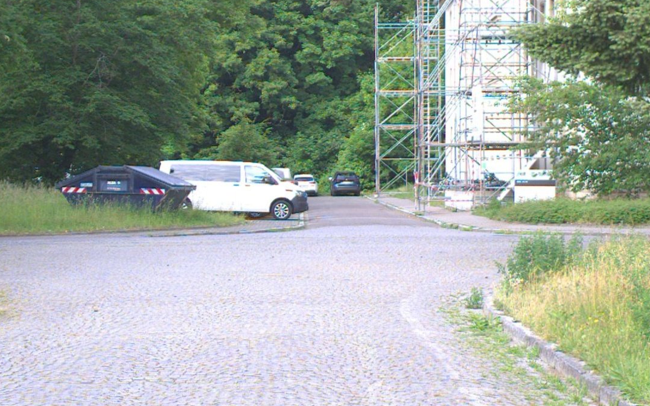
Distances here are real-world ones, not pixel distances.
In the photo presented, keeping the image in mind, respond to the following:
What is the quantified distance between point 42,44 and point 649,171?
25455 millimetres

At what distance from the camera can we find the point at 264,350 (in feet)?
58.4

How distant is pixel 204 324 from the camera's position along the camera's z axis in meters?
21.6

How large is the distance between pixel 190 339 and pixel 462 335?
2718 mm

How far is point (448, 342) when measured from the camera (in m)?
19.4

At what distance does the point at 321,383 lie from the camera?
1533cm

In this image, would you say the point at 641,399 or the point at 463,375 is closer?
the point at 641,399

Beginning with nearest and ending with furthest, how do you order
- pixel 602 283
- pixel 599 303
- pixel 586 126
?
pixel 599 303
pixel 602 283
pixel 586 126

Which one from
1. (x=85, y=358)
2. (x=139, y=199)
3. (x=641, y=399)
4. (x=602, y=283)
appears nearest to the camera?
(x=641, y=399)

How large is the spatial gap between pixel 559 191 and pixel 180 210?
13350 millimetres

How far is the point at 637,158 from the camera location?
56769 mm

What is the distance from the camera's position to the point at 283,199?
69.7 m

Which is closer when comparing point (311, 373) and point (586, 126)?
point (311, 373)

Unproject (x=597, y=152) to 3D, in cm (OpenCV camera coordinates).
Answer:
(780, -142, 5914)

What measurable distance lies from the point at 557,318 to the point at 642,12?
880 cm

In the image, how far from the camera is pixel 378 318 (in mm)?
22464

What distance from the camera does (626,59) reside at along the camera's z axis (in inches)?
1141

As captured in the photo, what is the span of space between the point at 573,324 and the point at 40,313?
23.7 feet

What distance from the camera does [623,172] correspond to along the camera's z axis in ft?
207

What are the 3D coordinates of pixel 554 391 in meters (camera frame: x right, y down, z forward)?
(1.72, 1.40, 15.45)

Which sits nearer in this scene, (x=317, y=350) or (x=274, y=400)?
(x=274, y=400)

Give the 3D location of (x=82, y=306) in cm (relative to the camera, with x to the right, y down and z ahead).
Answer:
(-287, 122, 2447)

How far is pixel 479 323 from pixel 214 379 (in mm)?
7280
